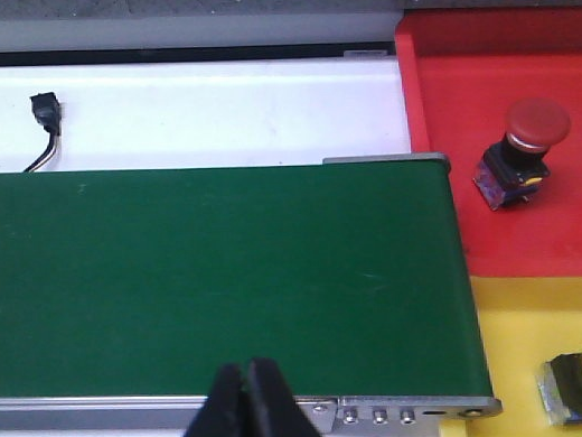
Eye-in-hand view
Prompt: If the red button located at column 536, row 121 gets towed away from the middle of the image, which side goes first, right or left?
Response: right

Prompt: Which way should a virtual pan shift the view, left or right, so that the red button located at column 536, row 121 drifts toward the edge?
Response: left

